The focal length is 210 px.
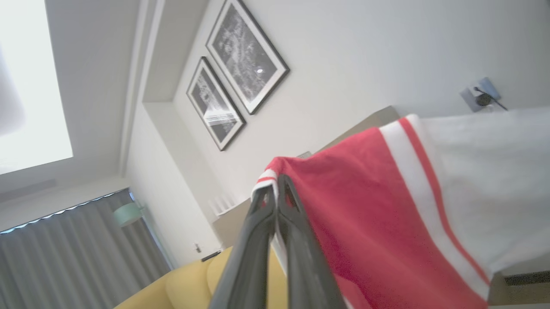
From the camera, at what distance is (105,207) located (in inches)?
110.78

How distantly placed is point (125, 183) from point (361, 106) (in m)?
3.347

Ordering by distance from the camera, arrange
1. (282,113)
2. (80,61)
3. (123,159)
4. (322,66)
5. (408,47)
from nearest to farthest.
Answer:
(408,47)
(322,66)
(282,113)
(80,61)
(123,159)

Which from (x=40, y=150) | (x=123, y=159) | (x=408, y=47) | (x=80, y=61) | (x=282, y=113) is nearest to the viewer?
(x=408, y=47)

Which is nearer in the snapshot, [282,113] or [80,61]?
[282,113]

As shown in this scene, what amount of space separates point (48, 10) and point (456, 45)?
2.125 metres

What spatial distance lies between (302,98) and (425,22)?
2.013 feet

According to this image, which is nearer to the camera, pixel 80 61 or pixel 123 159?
pixel 80 61

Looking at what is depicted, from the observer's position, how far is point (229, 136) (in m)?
1.577

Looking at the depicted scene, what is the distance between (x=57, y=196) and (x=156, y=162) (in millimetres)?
1709

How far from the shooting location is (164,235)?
2600 mm

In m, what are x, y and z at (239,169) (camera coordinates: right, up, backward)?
(-0.287, -0.048, -1.678)

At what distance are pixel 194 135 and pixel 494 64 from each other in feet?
6.467

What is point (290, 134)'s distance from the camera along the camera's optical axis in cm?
129.5

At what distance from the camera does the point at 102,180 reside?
287.3cm

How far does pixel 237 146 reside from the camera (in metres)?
1.608

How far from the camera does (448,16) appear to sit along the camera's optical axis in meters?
0.734

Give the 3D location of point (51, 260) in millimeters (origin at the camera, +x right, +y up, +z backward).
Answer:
(-2571, -1119, -2257)

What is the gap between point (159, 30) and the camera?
1.408 metres

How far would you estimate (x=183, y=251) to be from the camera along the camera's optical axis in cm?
231.9

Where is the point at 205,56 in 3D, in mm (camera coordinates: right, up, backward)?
(-514, 787, -1529)

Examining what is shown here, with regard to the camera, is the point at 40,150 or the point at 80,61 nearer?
the point at 80,61

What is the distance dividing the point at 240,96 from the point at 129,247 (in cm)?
269.5
